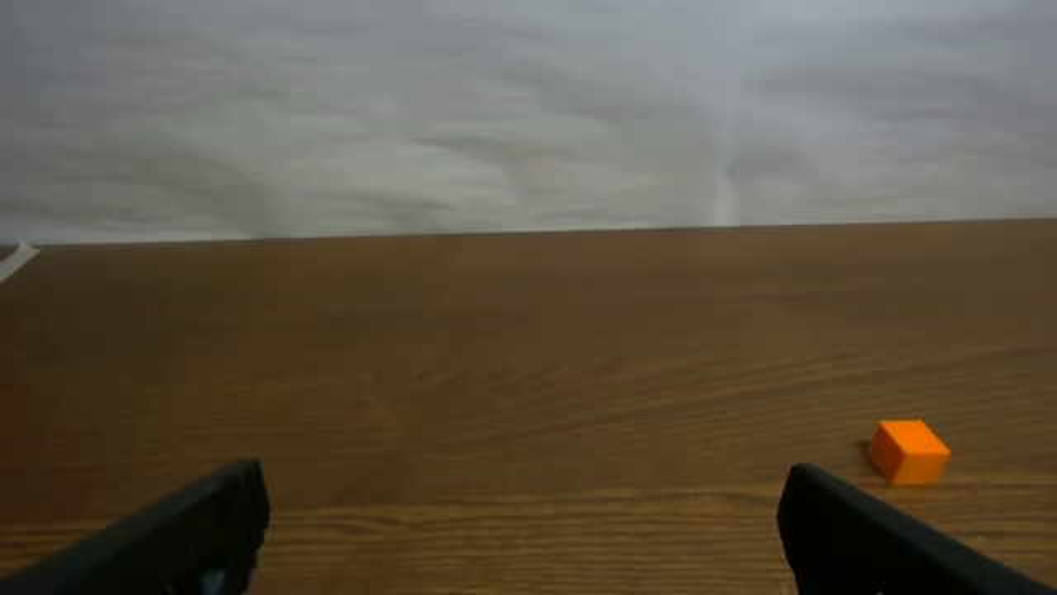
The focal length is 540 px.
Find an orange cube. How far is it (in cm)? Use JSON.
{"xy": [909, 450], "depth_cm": 30.0}
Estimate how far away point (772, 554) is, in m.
0.274
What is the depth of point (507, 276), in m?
0.540
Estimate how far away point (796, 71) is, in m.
0.561
